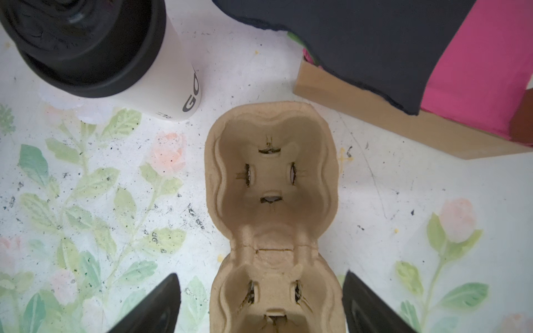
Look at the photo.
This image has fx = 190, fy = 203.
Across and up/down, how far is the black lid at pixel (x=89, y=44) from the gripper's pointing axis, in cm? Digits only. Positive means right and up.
(-8.8, 10.1)
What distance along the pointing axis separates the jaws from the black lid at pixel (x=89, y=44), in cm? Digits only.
4.9
